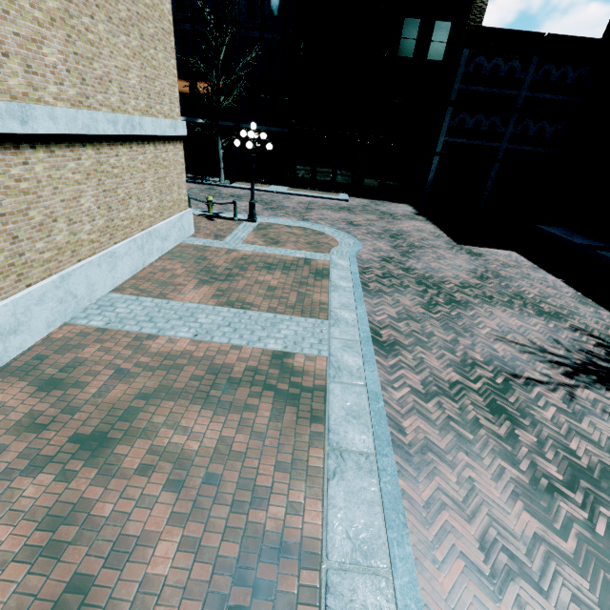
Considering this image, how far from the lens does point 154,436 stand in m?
3.91

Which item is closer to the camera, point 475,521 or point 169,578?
point 169,578

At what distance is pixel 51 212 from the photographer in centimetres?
532

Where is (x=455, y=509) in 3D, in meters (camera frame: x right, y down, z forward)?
(1.77, 2.41, 3.59)

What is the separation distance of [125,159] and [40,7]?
2.67 metres

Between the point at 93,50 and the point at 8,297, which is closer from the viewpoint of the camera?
the point at 8,297

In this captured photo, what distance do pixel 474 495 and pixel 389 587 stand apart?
1.66 metres

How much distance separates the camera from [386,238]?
44.2 ft

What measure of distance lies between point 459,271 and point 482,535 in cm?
900

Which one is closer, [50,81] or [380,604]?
[380,604]

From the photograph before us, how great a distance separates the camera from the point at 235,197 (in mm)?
17969

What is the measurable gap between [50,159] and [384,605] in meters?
7.57

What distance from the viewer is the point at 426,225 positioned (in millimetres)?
16594

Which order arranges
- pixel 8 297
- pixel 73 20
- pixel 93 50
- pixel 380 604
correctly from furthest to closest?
pixel 93 50
pixel 73 20
pixel 8 297
pixel 380 604

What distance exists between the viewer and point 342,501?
3398 millimetres

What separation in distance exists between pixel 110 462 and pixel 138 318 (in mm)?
3134

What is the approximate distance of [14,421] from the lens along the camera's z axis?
3885 mm

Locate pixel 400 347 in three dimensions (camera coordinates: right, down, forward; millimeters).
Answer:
(1996, 884, 6355)

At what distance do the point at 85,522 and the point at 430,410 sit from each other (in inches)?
182

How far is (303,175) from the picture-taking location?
2239cm

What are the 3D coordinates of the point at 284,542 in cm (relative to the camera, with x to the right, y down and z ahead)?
(-20, 236, 303)

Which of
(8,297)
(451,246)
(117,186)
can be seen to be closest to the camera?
(8,297)

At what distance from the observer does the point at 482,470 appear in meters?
4.07
